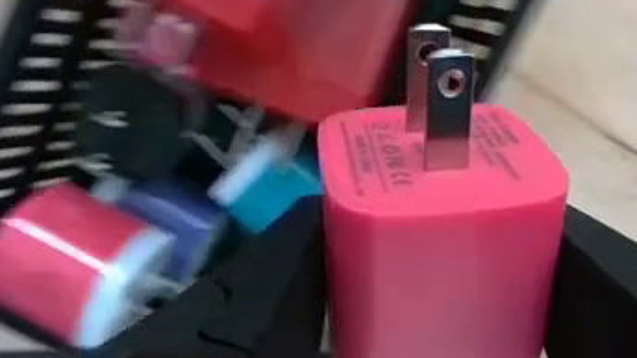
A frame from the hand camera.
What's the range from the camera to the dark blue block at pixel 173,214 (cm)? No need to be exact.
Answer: 18 cm
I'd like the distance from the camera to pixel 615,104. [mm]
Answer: 188 mm
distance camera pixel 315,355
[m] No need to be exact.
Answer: 0.10 m
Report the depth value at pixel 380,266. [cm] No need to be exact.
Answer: 8 cm
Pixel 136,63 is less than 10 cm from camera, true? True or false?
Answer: false
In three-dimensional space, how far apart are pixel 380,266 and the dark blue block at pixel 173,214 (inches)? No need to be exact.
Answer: 4 in
